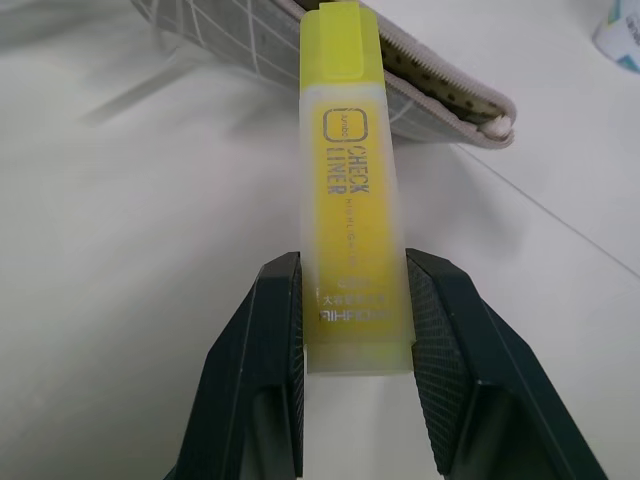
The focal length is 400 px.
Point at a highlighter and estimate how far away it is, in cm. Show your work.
Pixel: (352, 191)
Edge pixels: (306, 192), (396, 185)
Span in the image = √((396 - 306)² + (192 - 185)²) = 90 px
Real span ≈ 2.2 cm
Distance from the camera = focal length · real span / span in the image = 400 · 2.2 / 90 = 9.8 cm
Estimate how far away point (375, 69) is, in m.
0.113
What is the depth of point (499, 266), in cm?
22.6
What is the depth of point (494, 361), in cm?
6.0
